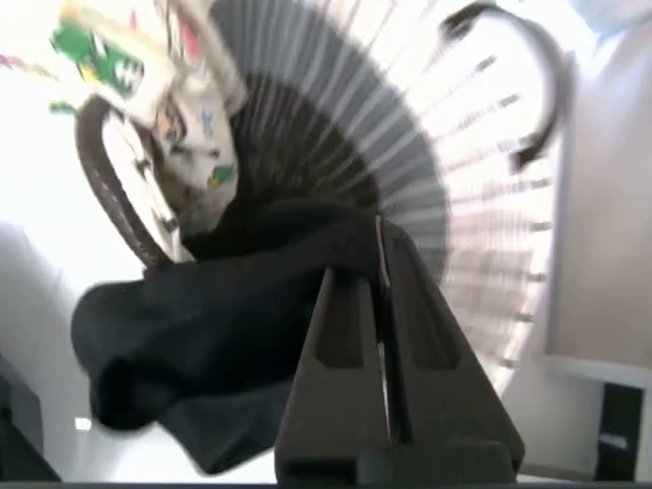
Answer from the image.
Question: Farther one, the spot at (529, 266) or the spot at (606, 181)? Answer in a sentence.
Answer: Of the two, the spot at (529, 266) and the spot at (606, 181), the farther is the spot at (606, 181).

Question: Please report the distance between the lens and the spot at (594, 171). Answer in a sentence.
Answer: The camera is separated from the spot at (594, 171) by 97.1 cm.

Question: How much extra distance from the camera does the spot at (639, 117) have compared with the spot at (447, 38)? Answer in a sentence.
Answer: Measured from the camera, the spot at (639, 117) sits behind the spot at (447, 38) by 52.2 cm.

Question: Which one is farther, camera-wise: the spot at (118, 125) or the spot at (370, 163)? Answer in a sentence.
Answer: Between the spot at (118, 125) and the spot at (370, 163), the greater distance from the camera belongs to the spot at (370, 163).

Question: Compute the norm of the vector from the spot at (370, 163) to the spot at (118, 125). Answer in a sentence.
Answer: Measured point to point, the spot at (370, 163) and the spot at (118, 125) are 42.0 cm apart.

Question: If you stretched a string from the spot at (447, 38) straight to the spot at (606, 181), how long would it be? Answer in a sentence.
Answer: A straight line from the spot at (447, 38) to the spot at (606, 181) would be 75.3 cm long.

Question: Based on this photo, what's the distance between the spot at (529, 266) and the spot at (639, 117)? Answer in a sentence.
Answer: Taking depth into account, the spot at (529, 266) and the spot at (639, 117) are 78.2 cm apart.

